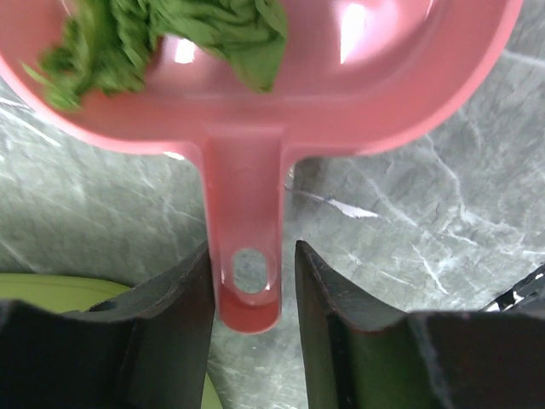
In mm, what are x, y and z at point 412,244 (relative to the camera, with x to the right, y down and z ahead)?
(74, 20, 173)

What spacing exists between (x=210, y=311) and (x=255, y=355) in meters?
0.147

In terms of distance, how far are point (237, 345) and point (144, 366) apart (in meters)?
0.201

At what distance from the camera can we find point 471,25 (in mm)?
92

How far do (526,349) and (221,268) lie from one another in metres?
0.108

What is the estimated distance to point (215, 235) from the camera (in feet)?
0.401

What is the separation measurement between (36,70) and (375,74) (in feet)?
0.341

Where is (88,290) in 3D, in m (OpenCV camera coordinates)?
(-0.101, 0.046, 0.182)

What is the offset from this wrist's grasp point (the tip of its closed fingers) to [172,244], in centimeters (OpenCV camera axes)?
(-4.7, 0.3, 3.0)

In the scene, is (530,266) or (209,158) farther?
(530,266)

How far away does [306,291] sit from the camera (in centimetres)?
10.9

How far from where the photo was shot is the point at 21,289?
17.7cm

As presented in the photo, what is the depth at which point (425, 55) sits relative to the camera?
107 mm

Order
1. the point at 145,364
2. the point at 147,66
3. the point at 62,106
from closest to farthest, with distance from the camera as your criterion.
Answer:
1. the point at 145,364
2. the point at 62,106
3. the point at 147,66

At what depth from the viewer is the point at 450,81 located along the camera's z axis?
0.309 feet

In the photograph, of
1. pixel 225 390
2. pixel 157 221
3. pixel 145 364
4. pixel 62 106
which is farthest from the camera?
pixel 225 390

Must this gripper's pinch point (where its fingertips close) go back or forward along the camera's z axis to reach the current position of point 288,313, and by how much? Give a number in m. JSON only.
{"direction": "forward", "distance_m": 0.069}

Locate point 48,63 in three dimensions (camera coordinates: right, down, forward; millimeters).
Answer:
(-62, -40, 92)

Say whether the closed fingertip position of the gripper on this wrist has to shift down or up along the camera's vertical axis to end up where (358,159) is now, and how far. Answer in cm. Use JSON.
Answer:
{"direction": "up", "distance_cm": 3.7}

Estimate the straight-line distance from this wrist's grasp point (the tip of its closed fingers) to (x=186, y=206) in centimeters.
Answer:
4.1

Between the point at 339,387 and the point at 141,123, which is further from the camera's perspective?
the point at 141,123

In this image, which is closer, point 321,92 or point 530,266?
point 321,92

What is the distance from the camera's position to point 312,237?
0.172 metres

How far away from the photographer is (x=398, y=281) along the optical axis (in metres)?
0.194

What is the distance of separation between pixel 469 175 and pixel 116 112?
14.2 cm

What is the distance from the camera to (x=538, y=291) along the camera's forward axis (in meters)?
0.194

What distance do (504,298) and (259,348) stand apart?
16.7 centimetres
